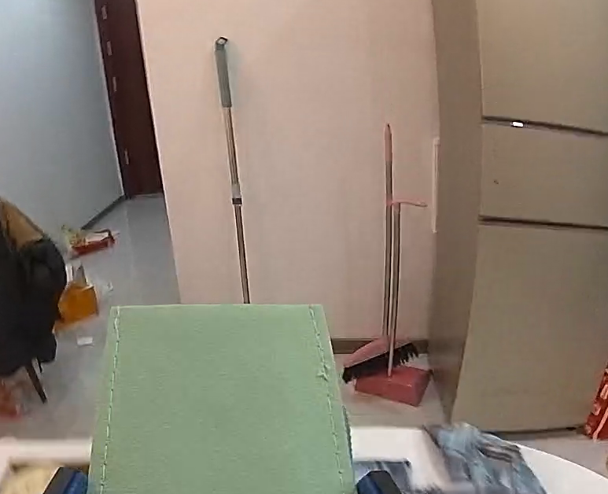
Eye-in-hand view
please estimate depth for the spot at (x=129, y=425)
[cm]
Roughly 11.4 centimetres.

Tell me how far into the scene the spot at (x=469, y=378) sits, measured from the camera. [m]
1.320 metres or so.

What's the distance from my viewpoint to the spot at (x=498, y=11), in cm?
Depth: 97.1 centimetres.

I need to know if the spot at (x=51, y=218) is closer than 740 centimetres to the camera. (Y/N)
Y.

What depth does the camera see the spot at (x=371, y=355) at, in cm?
I'd say 156.8 centimetres.

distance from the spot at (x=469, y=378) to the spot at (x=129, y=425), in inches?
My estimate is 53.4 inches.

